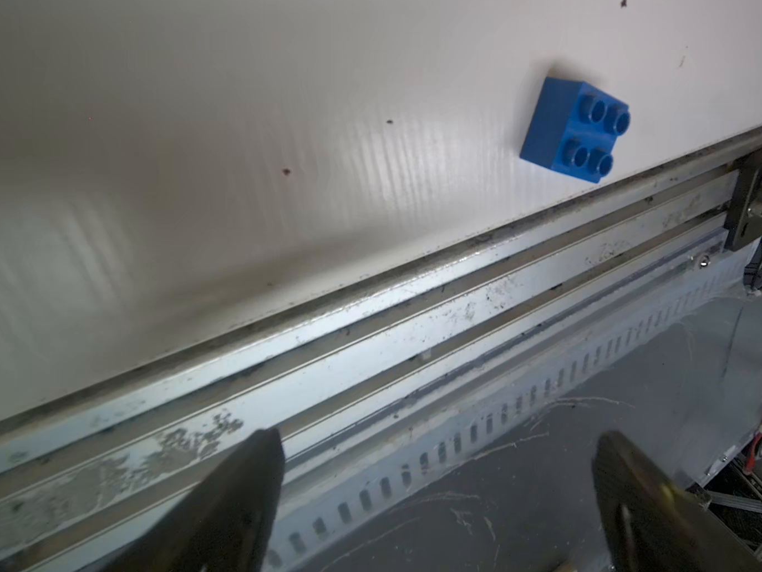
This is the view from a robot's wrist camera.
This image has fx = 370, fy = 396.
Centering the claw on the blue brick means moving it 0.054 m right and 0.061 m up.
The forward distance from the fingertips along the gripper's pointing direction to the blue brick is 0.081 m.
